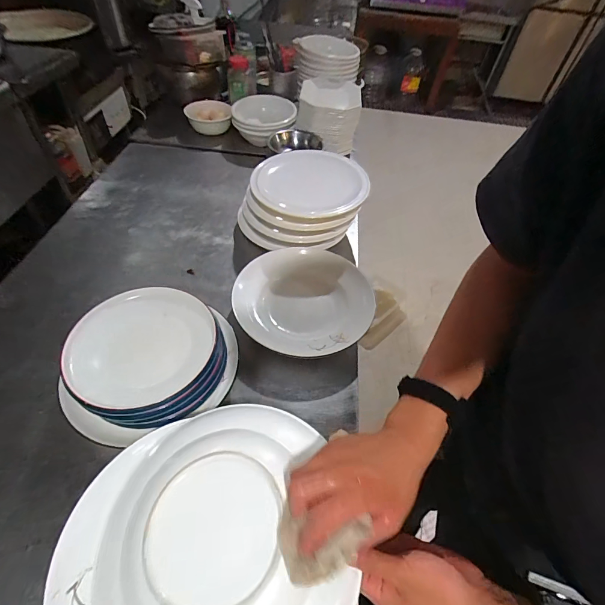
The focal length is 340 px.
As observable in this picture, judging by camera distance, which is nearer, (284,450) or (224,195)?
(284,450)

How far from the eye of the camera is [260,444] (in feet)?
1.38

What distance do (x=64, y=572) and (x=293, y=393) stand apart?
390 mm

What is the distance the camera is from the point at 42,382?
0.64 m

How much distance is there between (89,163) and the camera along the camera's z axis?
6.834ft

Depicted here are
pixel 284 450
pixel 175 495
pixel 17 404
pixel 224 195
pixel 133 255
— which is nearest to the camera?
pixel 175 495

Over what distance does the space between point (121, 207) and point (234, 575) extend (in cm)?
96.7

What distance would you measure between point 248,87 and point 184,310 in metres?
1.12

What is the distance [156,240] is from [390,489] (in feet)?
2.75

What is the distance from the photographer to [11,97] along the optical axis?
148.9 centimetres

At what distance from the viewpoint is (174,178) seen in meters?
1.10

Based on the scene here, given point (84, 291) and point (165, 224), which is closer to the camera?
point (84, 291)

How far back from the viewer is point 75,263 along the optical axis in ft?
2.70

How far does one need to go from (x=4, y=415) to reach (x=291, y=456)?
1.731ft

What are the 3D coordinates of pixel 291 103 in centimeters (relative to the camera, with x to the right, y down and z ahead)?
(-4.0, -75.4, 130.4)

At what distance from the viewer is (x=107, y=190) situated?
1.03m

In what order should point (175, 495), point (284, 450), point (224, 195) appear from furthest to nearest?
point (224, 195), point (284, 450), point (175, 495)

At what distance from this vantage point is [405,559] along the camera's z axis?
34.2 centimetres

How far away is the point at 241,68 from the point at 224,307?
100.5cm

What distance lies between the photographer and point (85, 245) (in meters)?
0.87

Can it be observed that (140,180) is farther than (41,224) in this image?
No

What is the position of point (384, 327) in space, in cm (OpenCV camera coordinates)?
(42.7, 13.0, 179.2)

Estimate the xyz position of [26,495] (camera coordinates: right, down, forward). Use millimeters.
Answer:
(-431, 300, 537)
